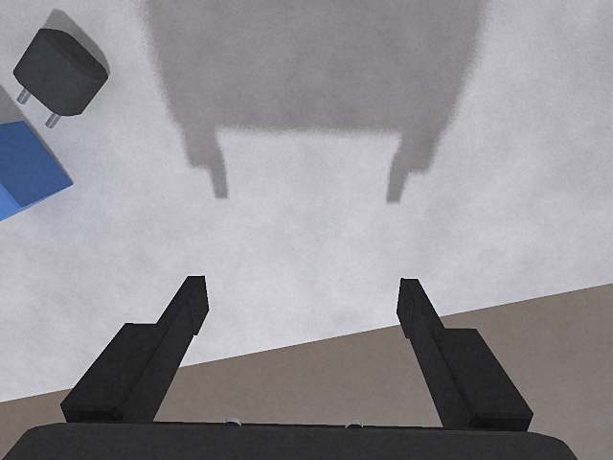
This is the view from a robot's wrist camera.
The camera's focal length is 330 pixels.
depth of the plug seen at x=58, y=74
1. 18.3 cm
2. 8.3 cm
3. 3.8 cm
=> 1
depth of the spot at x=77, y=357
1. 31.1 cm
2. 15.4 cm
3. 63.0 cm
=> 1
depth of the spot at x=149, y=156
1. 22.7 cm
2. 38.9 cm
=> 1
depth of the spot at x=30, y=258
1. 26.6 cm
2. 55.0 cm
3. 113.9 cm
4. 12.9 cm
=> 1
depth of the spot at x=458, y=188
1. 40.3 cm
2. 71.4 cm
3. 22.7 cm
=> 3
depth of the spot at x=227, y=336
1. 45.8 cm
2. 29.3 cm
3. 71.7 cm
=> 2
